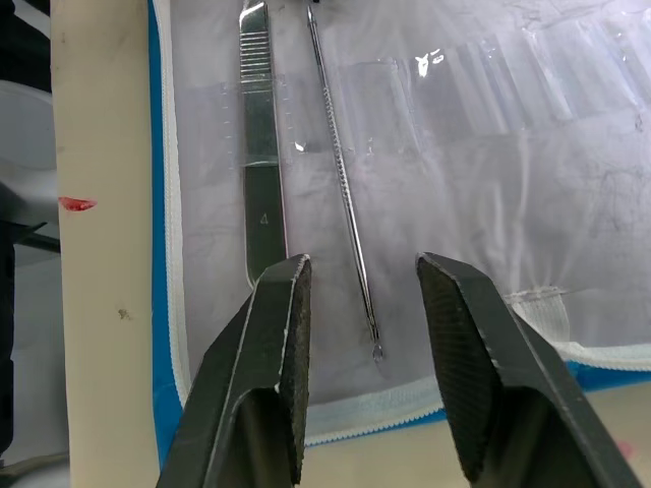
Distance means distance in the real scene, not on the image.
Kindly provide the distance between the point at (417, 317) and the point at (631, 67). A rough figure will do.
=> Roughly 10 centimeters.
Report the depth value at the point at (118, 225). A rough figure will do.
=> Roughly 10 centimeters.
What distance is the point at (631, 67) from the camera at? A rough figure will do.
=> Roughly 12 centimeters.
